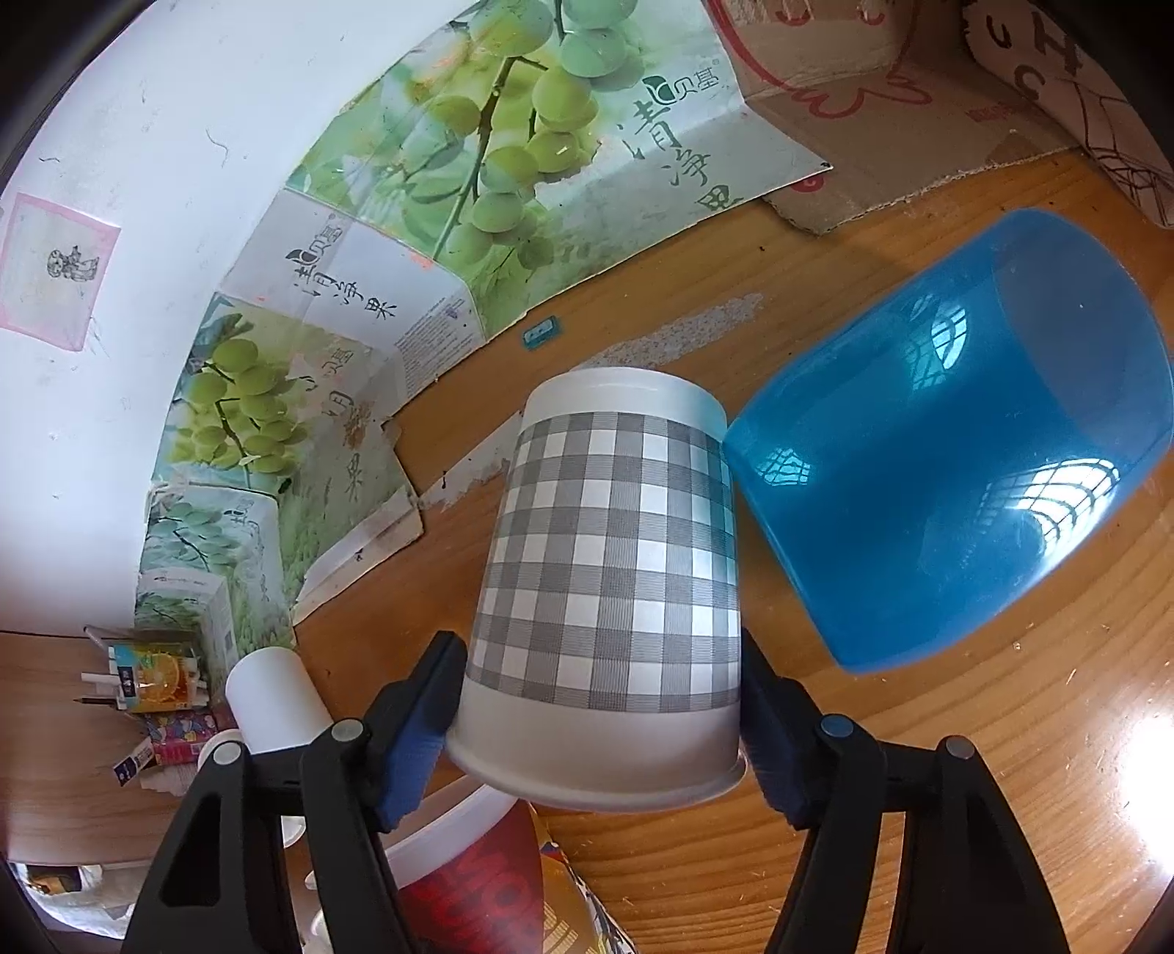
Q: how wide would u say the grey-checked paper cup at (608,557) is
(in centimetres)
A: 5.3 centimetres
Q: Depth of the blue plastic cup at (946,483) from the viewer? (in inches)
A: 2.2 inches
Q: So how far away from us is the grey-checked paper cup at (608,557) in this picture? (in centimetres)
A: 8.0 centimetres
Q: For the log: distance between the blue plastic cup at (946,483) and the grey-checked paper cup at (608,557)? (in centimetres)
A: 6.0 centimetres
